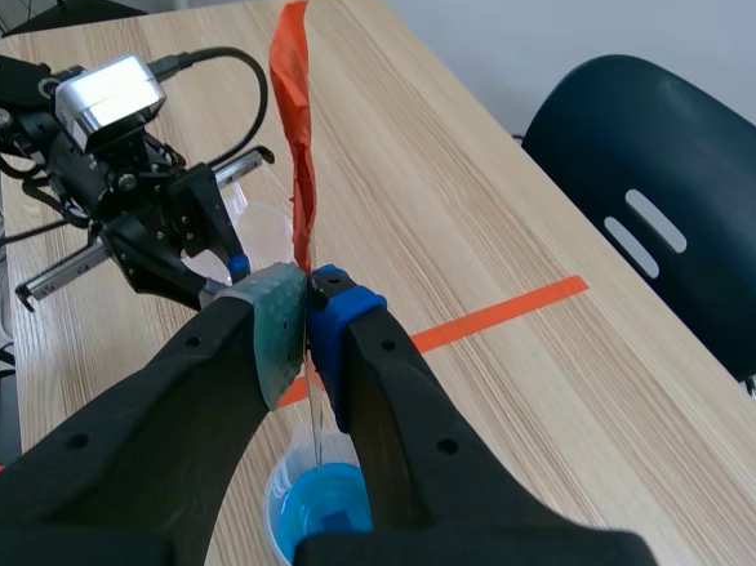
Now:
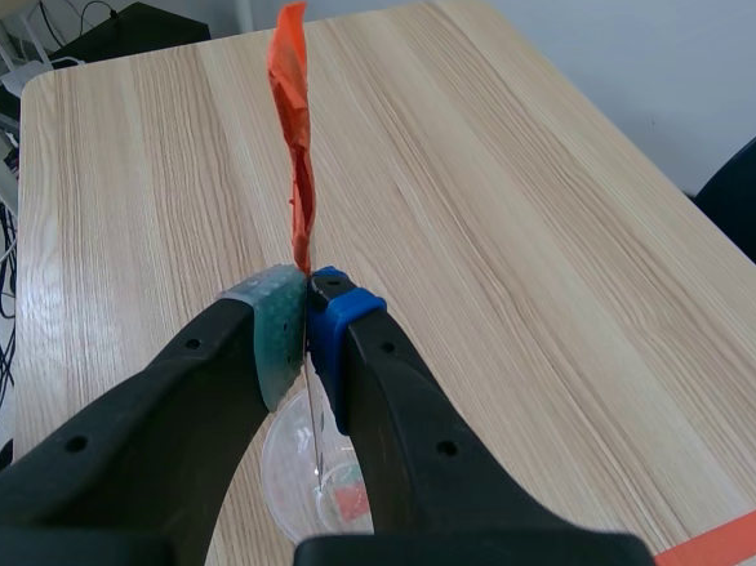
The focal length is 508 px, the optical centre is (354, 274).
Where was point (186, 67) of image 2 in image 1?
[130, 36]
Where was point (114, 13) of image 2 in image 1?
[60, 0]
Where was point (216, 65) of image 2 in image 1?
[155, 36]
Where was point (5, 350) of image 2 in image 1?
out of view
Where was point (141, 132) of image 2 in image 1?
hidden
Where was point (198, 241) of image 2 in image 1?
hidden
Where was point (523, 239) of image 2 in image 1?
[380, 152]
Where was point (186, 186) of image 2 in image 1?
hidden
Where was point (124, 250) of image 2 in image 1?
hidden
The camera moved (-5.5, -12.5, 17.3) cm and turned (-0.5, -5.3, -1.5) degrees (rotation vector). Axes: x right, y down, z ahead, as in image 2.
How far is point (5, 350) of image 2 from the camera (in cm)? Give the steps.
Same point in image 1: out of view, so can't triangulate
Estimated depth ≈ 114.5 cm
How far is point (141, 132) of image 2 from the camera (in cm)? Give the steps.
Same point in image 1: hidden, so can't triangulate
Estimated depth ≈ 52.9 cm
